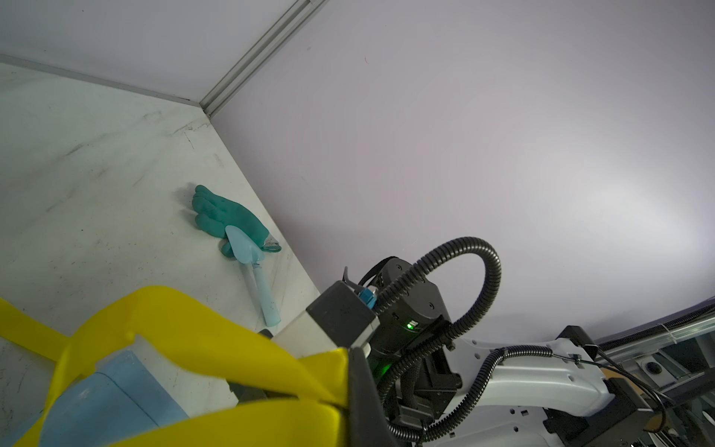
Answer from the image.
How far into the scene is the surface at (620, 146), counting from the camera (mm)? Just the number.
524
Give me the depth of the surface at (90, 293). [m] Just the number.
0.270
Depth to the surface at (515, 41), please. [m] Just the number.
0.515
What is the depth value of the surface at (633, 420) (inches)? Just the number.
10.3
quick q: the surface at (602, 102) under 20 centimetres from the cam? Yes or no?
no
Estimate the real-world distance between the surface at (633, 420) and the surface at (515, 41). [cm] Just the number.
60.0
